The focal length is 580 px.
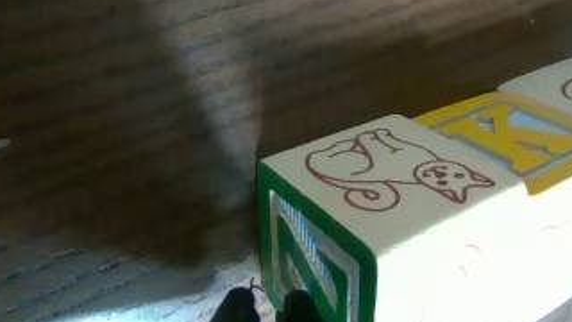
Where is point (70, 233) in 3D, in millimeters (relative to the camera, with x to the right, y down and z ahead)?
(-31, 10, 84)

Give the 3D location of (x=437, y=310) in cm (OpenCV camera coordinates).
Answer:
(2.3, 2.2, 9.0)

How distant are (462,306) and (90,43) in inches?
2.68

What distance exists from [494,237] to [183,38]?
56 mm

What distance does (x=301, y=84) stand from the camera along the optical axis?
97 mm

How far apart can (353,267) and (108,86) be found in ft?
0.137

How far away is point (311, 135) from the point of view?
104mm

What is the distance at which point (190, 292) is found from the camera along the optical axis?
102mm

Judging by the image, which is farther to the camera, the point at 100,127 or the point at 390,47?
the point at 390,47

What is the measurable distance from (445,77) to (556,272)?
0.042 meters

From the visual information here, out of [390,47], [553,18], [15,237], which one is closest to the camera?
[15,237]

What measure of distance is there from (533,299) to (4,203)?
0.089 m

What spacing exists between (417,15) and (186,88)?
0.154 feet

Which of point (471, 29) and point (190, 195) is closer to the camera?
point (190, 195)

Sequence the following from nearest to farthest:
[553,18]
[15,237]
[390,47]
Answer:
1. [15,237]
2. [390,47]
3. [553,18]

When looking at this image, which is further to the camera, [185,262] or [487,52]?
[487,52]

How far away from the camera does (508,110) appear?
4.57 inches

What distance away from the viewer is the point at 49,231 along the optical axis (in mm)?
82

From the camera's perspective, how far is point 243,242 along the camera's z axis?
4.12 inches

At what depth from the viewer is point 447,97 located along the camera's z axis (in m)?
0.121

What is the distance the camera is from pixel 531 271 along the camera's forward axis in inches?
4.01

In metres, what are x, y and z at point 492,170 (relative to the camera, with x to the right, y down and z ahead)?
(0.033, 0.001, 0.093)

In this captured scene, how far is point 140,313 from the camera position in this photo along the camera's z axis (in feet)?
0.322
